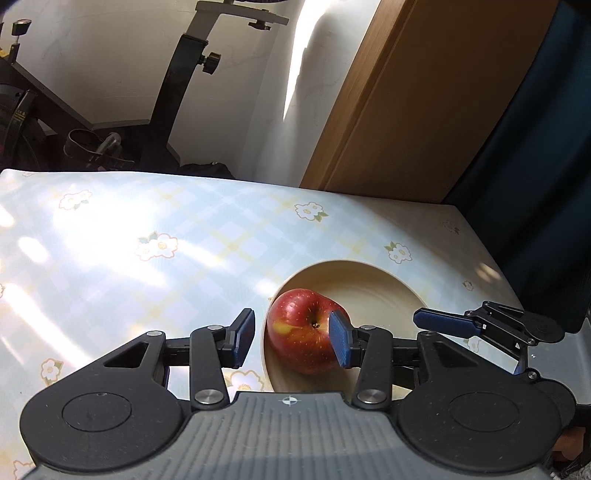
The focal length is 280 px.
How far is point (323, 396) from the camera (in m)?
0.061
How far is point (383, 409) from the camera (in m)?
0.057
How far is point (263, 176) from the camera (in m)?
0.777
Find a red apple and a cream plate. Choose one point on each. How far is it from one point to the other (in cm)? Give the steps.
Red apple: at (301, 330), depth ≈ 18.8 cm
Cream plate: at (373, 288), depth ≈ 29.7 cm
Offset across the image ≈ 8.6 cm
Depth offset = 29.7 − 18.8 = 10.9 cm
Total distance = √(offset across the image² + depth offset²) = √(8.6² + 10.9²) = 13.9 cm
